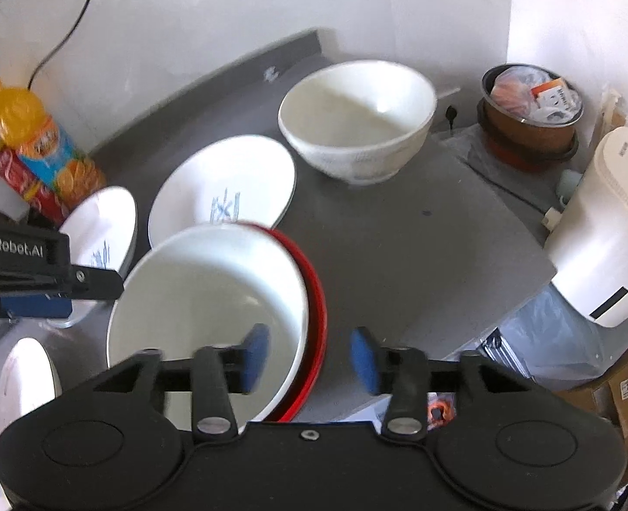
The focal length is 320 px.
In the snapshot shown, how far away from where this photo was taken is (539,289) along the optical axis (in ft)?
0.743

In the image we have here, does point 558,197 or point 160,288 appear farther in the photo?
point 558,197

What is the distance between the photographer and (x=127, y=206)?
358 millimetres

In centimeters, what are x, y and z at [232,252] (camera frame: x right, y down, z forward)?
(-5.7, -0.2, 22.2)

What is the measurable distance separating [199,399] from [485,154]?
2.257ft

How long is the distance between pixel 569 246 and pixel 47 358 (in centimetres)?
71.5

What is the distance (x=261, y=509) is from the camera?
0.121 feet

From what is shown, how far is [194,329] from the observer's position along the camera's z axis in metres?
0.239

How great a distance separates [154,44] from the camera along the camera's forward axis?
36.5cm

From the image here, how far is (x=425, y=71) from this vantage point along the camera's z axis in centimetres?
60.7

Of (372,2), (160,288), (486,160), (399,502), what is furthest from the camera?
(486,160)

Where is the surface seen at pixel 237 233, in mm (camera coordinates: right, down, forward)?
(-51, -14, 211)

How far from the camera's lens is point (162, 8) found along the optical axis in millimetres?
327

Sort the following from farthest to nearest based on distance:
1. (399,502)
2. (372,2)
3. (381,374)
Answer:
(372,2)
(381,374)
(399,502)

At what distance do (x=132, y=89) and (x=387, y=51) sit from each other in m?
0.473

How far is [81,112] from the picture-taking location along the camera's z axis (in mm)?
382

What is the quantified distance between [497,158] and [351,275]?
0.506 meters

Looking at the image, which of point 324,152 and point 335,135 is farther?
point 335,135

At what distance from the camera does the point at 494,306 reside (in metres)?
0.228

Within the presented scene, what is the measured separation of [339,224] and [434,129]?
61.4 centimetres

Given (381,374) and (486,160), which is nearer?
(381,374)

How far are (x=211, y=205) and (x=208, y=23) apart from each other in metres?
0.299

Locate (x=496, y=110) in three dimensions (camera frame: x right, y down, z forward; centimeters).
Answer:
(34.8, -27.7, 50.2)
